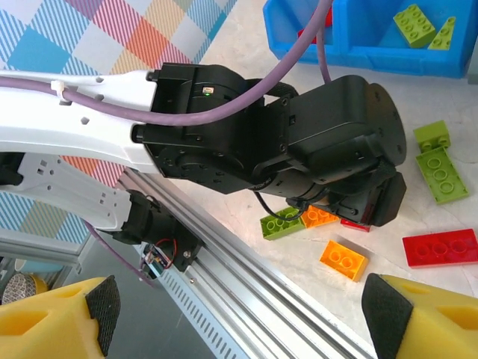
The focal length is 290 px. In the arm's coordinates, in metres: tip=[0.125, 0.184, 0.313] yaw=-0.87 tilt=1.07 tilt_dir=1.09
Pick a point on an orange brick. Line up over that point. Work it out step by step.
Orange brick: pixel (337, 257)
Spot straight below the gripper: (405, 321)
Error right in the image ≈ -0.056 m
Error up in the image ≈ 0.073 m
Image right, in the arm's axes = (cos(yaw), sin(yaw)) = (cos(-0.87), sin(-0.87)) = (0.645, -0.764)
Image up, in the arm's axes = (-sin(yaw), cos(yaw)) = (0.764, 0.645)
Move = error right · image right + error up · image up = -0.056 · (0.645, -0.764) + 0.073 · (0.764, 0.645) = (0.020, 0.090) m
Target = tip + move = (0.125, 0.184) + (0.020, 0.090) = (0.145, 0.274) m
Length of the move = √(0.020² + 0.090²) = 0.092 m
Lined up before the move (within 0.02 m)? 0.092 ≥ 0.02, so no
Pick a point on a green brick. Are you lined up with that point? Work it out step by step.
Green brick: pixel (441, 175)
Spot straight below the gripper: (405, 321)
Error right in the image ≈ 0.076 m
Error up in the image ≈ 0.147 m
Image right, in the arm's axes = (cos(yaw), sin(yaw)) = (cos(-0.87), sin(-0.87)) = (0.645, -0.764)
Image up, in the arm's axes = (-sin(yaw), cos(yaw)) = (0.764, 0.645)
Move = error right · image right + error up · image up = 0.076 · (0.645, -0.764) + 0.147 · (0.764, 0.645) = (0.161, 0.037) m
Target = tip + move = (0.125, 0.184) + (0.161, 0.037) = (0.286, 0.221) m
Length of the move = √(0.161² + 0.037²) = 0.165 m
Lined up (within 0.02 m)? 0.165 ≥ 0.02, so no
